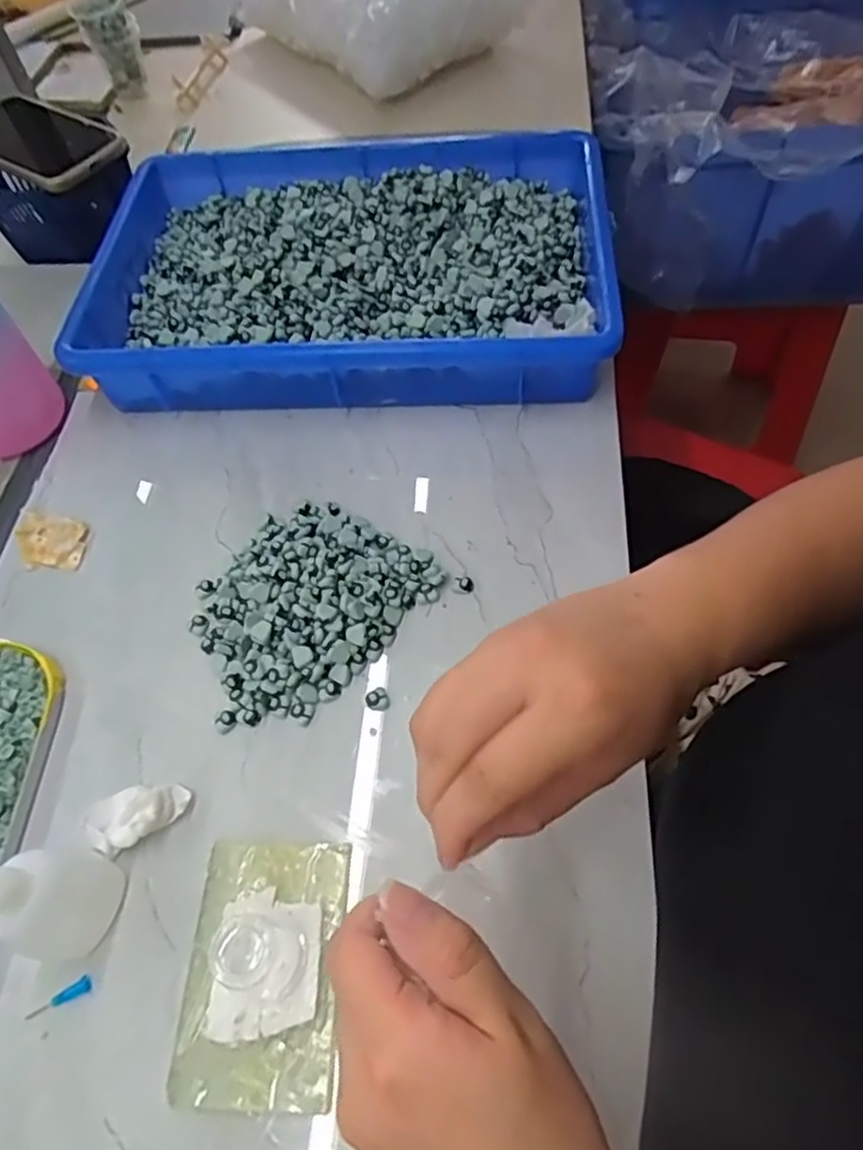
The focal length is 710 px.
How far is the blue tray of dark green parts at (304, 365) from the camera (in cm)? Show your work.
Endpoints: (60, 330), (623, 312)
True size ≈ 42.1 cm
Size in the image = √((623 − 60)² + (330 − 312)²) = 563 px
Distance = focal length × true size / size in the image = 710 × 42.1 / 563 = 53.1 cm
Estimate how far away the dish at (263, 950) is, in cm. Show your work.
Endpoints: (209, 955), (306, 955)
True size ≈ 4.2 cm
Size in the image = 306 − 209 = 97 px
Distance = focal length × true size / size in the image = 710 × 4.2 / 97 = 30.7 cm
